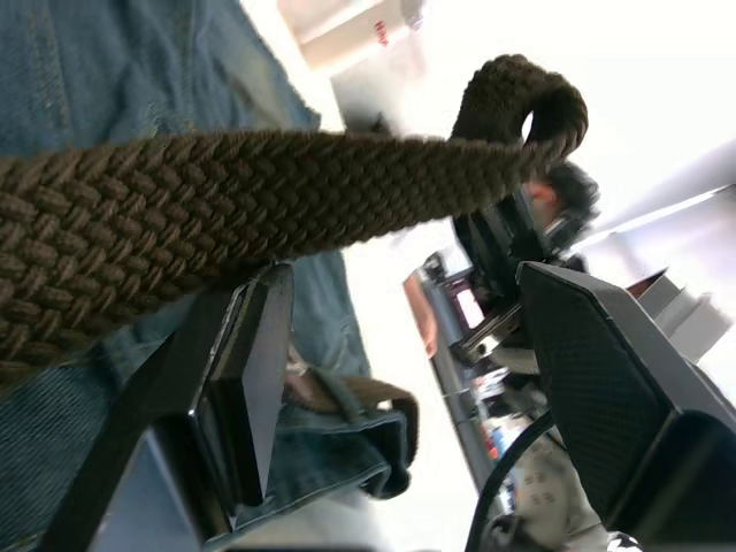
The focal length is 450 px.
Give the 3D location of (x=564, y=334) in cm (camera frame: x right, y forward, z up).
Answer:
(3.5, 8.0, -1.1)

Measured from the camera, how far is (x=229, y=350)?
6.2 centimetres

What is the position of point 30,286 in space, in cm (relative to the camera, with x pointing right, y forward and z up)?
(-4.8, 6.3, -0.2)

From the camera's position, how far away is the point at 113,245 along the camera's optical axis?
0.222 ft

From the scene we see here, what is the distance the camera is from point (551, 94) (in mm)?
102

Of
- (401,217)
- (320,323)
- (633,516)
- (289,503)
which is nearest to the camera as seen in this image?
(633,516)

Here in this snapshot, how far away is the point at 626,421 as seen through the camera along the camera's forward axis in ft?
0.20

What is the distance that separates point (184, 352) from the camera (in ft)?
0.20

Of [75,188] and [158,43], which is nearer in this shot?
[75,188]

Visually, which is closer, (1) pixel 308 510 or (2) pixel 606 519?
(2) pixel 606 519

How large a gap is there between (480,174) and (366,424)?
0.21 metres

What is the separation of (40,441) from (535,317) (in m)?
0.12

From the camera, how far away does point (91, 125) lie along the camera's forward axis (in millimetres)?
173

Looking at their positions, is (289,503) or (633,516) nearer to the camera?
(633,516)

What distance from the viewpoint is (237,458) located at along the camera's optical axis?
63 millimetres

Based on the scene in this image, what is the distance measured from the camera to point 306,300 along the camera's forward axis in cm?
31.3

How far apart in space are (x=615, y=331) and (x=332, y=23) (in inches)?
31.78

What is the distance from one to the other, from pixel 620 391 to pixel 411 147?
0.175ft

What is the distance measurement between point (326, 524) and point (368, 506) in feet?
0.19

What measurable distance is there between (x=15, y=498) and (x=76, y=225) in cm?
8.0

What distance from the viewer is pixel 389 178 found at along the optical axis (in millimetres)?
84

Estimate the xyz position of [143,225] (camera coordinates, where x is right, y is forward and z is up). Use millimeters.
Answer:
(-35, 69, 7)

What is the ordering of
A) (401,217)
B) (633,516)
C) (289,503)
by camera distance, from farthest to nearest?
(289,503) > (401,217) > (633,516)
